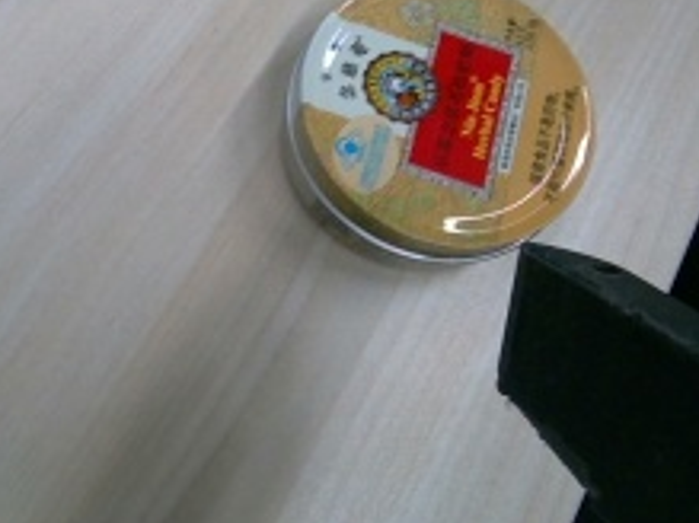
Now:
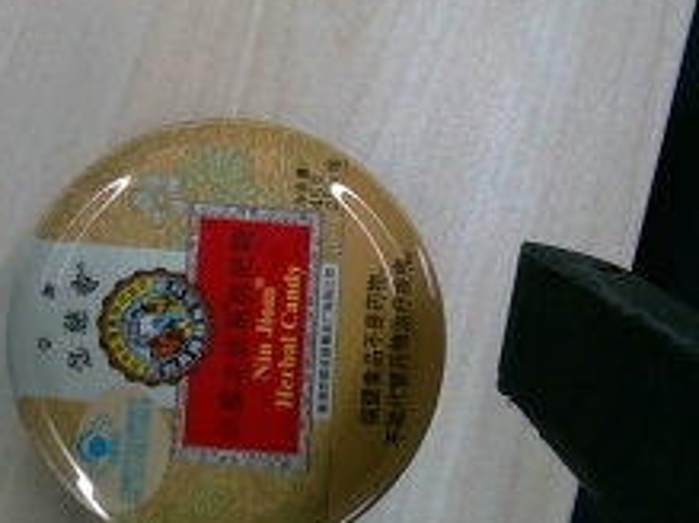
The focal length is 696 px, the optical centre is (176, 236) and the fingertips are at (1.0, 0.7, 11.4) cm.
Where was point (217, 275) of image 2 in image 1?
[446, 67]
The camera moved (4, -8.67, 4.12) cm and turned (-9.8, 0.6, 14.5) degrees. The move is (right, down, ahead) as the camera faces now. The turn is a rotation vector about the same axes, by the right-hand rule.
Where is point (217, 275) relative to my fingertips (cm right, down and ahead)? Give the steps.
In image 1: (446, 67)
Lens distortion: small
Corrected for the turn = (446, 67) rotated by (9.8, -0.6, -14.5) degrees = (386, -131)
Shift in y = -131 - 275 = -406 px
Pixels from centre = -131 - 236 = -367 px
Depth = (focal length * move down - pixels from centre * move ahead) / shift = (696 * (-8.67) - (-367) * 4.12) / (-406) = (-6034.32 - (-1512.04)) / (-406) = -4522.28 / (-406) = 11.1 cm
Right of the camera = (x - centre x) * depth / focal length = (217 - 176) * 11.1 / 696 = 0.7 cm
Down from the camera = (y - centre y) * depth / focal length = (275 - 236) * 11.1 / 696 = 0.6 cm
From the fingertips = (right, down, depth) - fingertips = (0.7, 0.6, 11.1) - (1.0, 0.7, 11.4) = (-0.3, -0.1, -0.3) cm
Would closing now pinch that exact spot? yes
